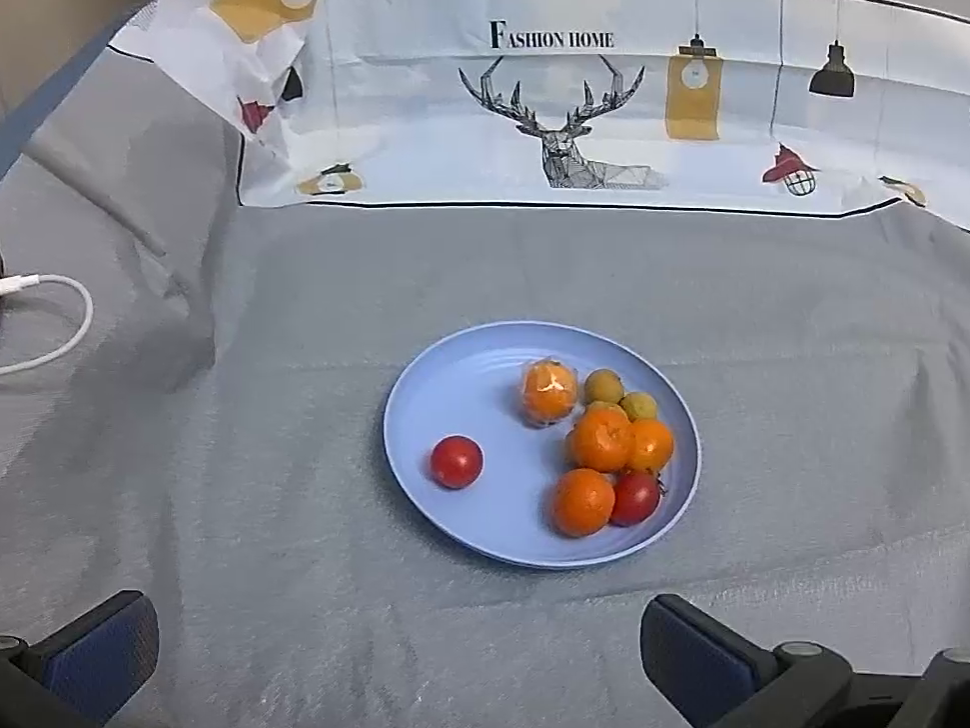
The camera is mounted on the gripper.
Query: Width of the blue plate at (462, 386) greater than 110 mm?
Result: Yes.
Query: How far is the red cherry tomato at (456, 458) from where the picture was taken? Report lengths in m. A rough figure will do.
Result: Roughly 0.43 m.
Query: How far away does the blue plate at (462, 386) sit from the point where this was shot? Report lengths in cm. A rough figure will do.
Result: Roughly 48 cm.
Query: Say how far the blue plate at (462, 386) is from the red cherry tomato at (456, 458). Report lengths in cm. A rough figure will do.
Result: Roughly 7 cm.
